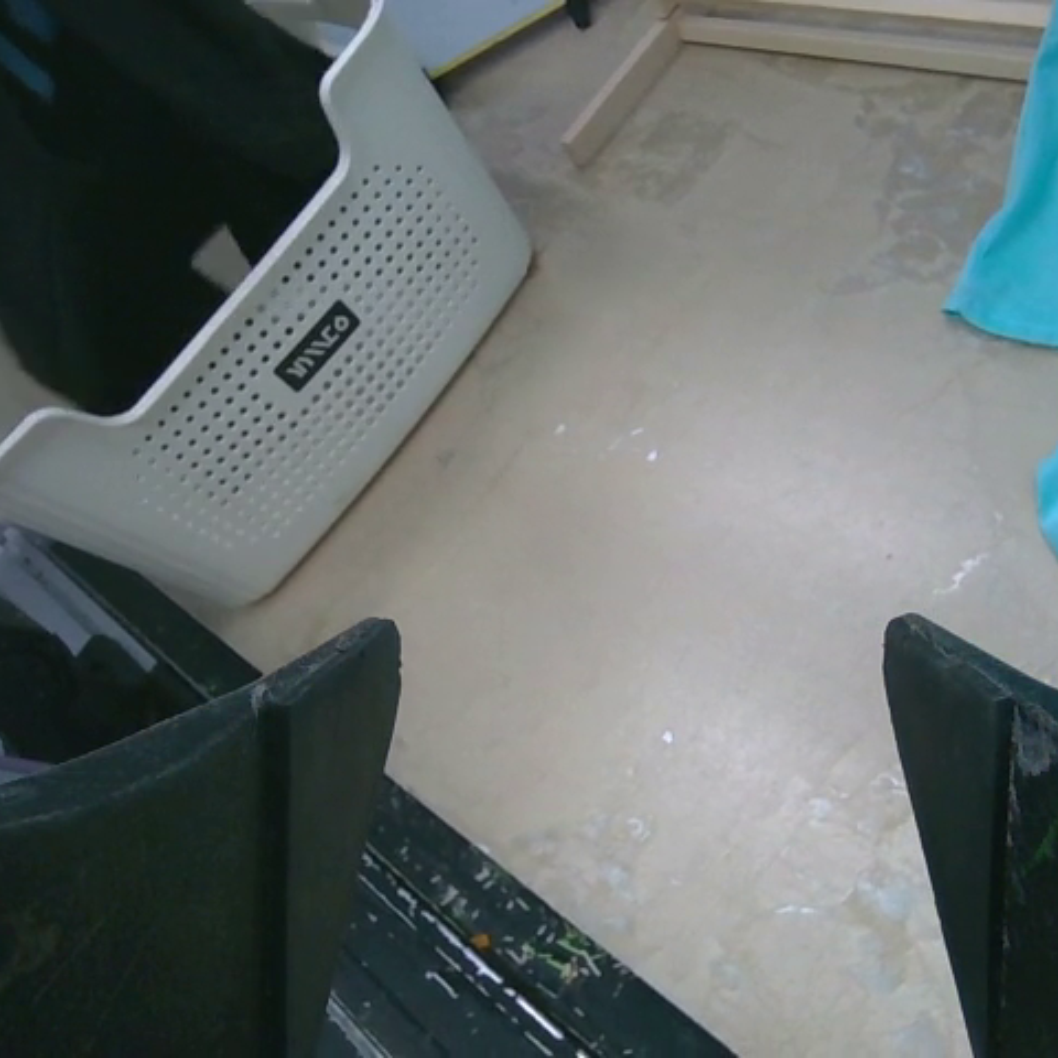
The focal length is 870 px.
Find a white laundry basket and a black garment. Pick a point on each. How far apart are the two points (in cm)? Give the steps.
White laundry basket: at (208, 486), depth ≈ 49.6 cm
Black garment: at (76, 199), depth ≈ 45.9 cm
Difference in the image plane ≈ 16.1 cm
Depth difference = 49.6 − 45.9 = 3.7 cm
Distance = √(difference in the image plane² + depth difference²) = √(16.1² + 3.7²) = 16.5 cm
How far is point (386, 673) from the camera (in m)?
0.141
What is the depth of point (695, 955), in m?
0.378
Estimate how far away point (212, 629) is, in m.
0.593
